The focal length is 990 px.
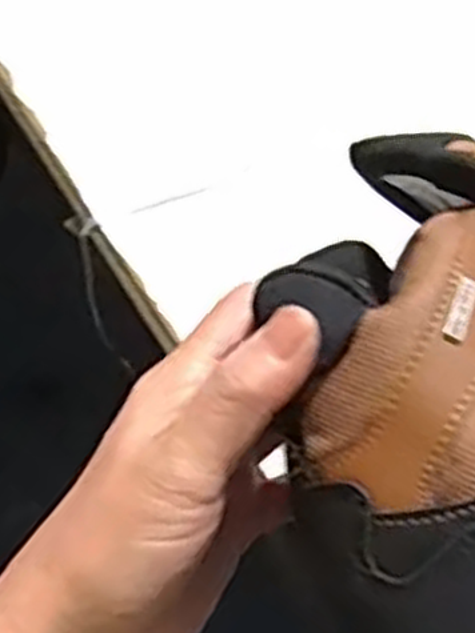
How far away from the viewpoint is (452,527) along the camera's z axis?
24.6 cm

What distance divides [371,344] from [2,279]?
790 millimetres

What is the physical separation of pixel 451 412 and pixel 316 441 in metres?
0.04

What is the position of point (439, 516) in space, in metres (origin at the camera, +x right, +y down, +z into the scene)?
(0.050, 0.049, 0.246)

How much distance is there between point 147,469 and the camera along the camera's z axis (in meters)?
0.27

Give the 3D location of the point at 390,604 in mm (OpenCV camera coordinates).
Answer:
(38, 72, 252)

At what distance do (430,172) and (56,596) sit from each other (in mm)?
166

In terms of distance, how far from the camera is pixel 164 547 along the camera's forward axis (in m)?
0.26

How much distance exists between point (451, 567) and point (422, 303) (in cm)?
6.6

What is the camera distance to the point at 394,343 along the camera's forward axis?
256mm

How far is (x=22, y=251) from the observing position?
1.00 m

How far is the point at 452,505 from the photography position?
0.805 feet

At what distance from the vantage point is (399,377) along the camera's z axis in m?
0.25

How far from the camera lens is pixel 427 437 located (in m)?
0.25

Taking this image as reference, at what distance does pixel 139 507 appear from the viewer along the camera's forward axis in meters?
0.26

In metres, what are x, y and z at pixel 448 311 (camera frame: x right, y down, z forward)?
(0.055, -0.002, 0.257)
